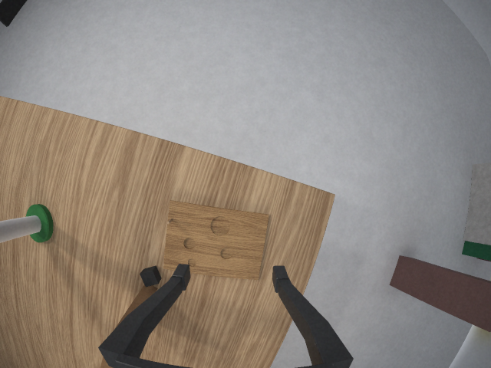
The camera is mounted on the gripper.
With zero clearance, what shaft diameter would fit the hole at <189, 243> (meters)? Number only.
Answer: 0.022
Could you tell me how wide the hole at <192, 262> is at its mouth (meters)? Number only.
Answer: 0.017
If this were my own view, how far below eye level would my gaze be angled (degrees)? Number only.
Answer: 81
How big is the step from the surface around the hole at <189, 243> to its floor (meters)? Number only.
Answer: 0.006
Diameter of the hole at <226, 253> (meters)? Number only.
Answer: 0.024
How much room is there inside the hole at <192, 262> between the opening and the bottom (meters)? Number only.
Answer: 0.003
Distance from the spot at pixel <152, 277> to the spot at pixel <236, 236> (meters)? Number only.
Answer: 0.185
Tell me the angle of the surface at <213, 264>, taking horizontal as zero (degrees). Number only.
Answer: 0
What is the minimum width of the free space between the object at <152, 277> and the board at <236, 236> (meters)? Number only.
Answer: 0.015
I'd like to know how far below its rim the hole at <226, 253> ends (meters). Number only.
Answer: 0.005
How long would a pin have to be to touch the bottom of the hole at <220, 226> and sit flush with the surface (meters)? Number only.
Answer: 0.004
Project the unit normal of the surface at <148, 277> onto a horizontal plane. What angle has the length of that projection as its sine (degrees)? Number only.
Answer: 0
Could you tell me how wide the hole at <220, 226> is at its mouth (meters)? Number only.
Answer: 0.038
